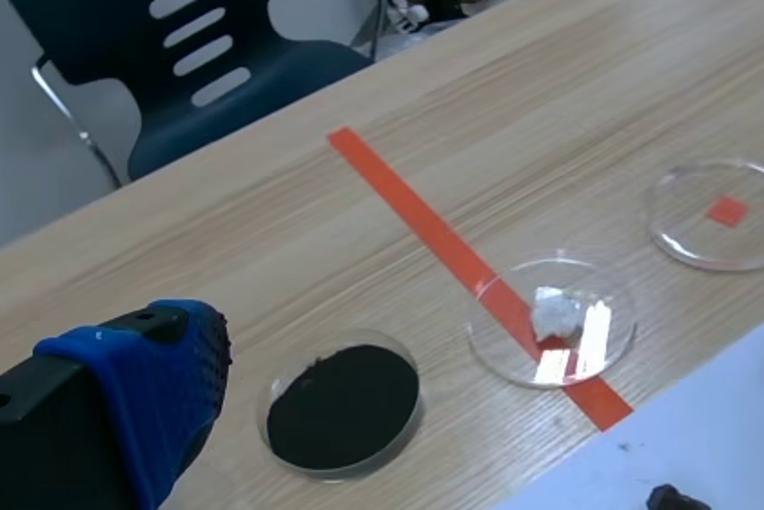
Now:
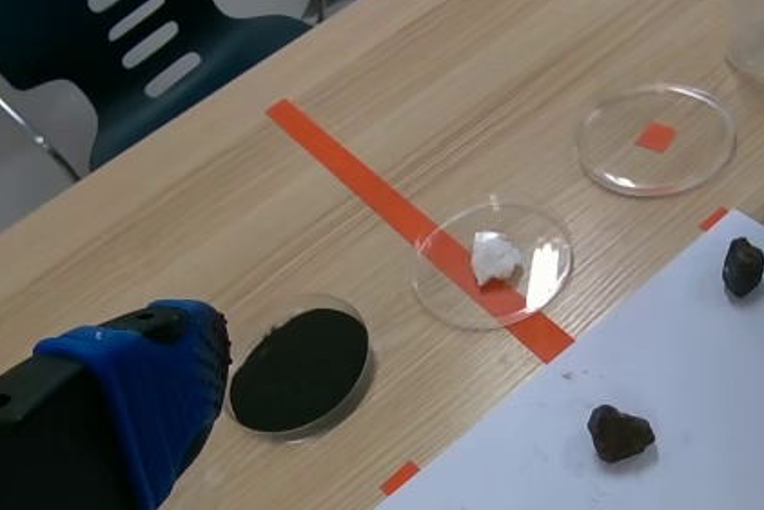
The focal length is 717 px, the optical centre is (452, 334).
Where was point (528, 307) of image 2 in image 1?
[587, 370]
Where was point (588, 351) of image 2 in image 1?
[647, 423]
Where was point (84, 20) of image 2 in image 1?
[142, 25]
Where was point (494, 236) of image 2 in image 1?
[557, 293]
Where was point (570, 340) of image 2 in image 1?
[628, 409]
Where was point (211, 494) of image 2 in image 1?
out of view
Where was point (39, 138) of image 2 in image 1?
[83, 134]
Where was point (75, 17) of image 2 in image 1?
[134, 20]
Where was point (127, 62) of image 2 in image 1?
[178, 70]
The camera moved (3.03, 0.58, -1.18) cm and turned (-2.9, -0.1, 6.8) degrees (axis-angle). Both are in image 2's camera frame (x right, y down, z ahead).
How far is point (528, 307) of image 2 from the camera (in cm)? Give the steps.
In image 1: (587, 370)
Lens distortion: small
With the camera's turn undone = (587, 370) rotated by (2.9, 0.1, -6.8) degrees = (589, 317)
Parallax in x = 589 - 528 = 61 px
Pixels from centre = 589 - 452 = 137 px
Depth = (focal length * move right - pixels from centre * move ahead) / parallax = (717 * 3.03 - 137 * (-1.18)) / 61 = (2172.51 - (-161.66)) / 61 = 2334.17 / 61 = 38.3 cm
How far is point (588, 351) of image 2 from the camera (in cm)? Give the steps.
In image 1: (647, 423)
Lens distortion: small
With the camera's turn undone = (647, 423) rotated by (2.9, 0.1, -6.8) degrees = (655, 363)
Parallax in x = 655 - 588 = 67 px
Pixels from centre = 655 - 452 = 203 px
Depth = (focal length * move right - pixels from centre * move ahead) / parallax = (717 * 3.03 - 203 * (-1.18)) / 67 = (2172.51 - (-239.54)) / 67 = 2412.05 / 67 = 36.0 cm
